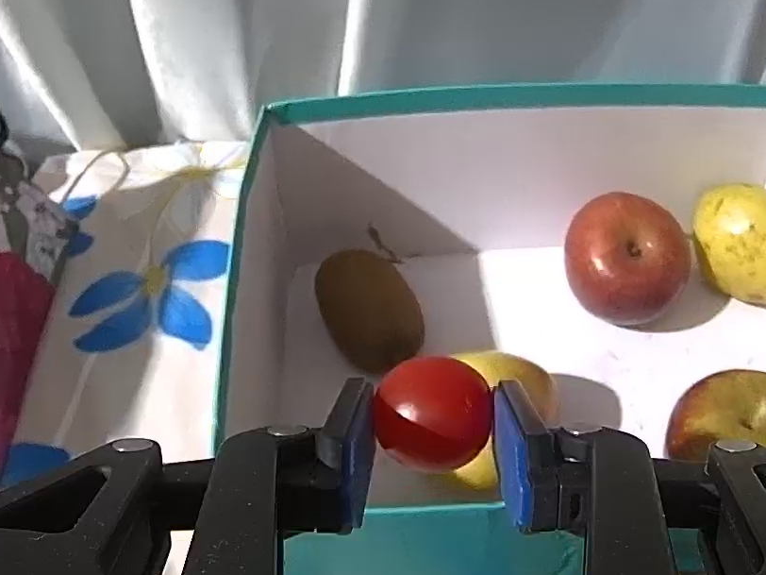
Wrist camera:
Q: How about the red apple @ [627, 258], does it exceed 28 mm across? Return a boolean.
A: true
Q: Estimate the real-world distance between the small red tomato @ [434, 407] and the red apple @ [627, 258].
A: 221 mm
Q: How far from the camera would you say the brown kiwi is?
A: 329 mm
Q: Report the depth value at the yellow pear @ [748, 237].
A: 340 mm
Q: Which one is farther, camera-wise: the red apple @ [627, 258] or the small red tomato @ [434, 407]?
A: the red apple
